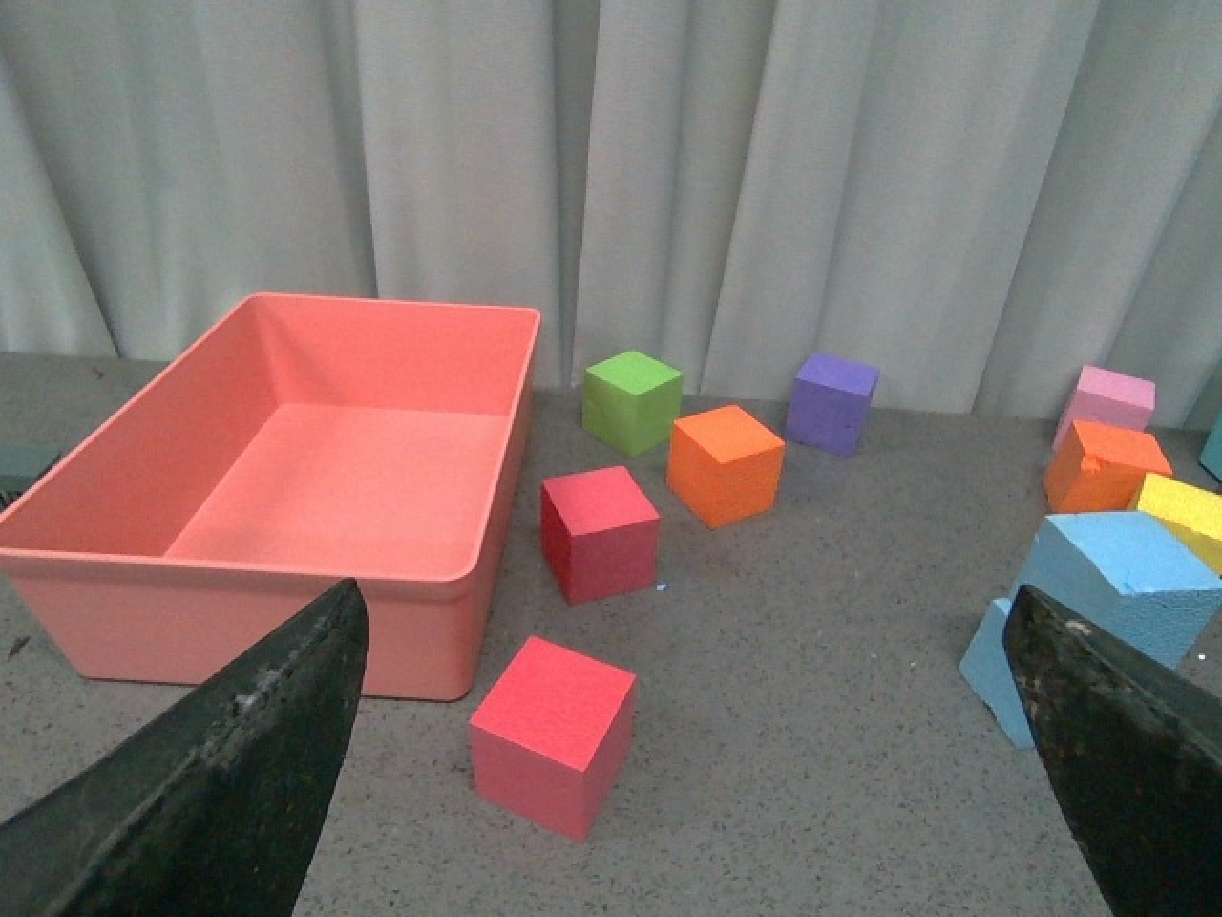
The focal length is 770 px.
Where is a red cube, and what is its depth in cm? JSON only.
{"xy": [554, 725], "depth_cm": 35.0}
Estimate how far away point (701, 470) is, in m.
0.568
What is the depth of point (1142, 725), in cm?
7.7
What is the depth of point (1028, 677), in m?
0.095
